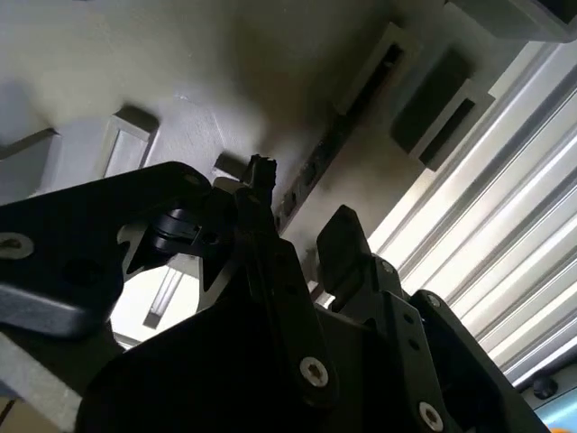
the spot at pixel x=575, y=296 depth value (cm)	22.1
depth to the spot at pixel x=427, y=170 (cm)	17.9
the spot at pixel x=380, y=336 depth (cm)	8.6
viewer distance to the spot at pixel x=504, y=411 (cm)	7.6
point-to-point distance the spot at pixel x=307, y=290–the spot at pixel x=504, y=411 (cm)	4.9
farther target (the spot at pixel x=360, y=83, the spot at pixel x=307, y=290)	spot at pixel x=360, y=83
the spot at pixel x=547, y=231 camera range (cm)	19.8
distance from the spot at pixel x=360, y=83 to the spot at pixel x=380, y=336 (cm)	9.1
